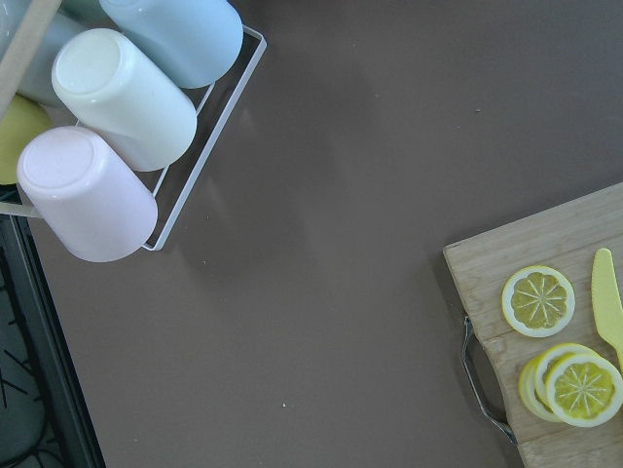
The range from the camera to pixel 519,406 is 378 millimeters.
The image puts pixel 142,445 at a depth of 435 millimeters.
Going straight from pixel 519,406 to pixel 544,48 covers 310 millimeters.
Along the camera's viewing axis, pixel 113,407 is 441 millimeters out.
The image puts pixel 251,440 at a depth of 422 millimeters.
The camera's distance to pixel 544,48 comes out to 399 millimeters.
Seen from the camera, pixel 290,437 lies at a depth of 417 millimeters.
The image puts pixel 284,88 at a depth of 429 millimeters.
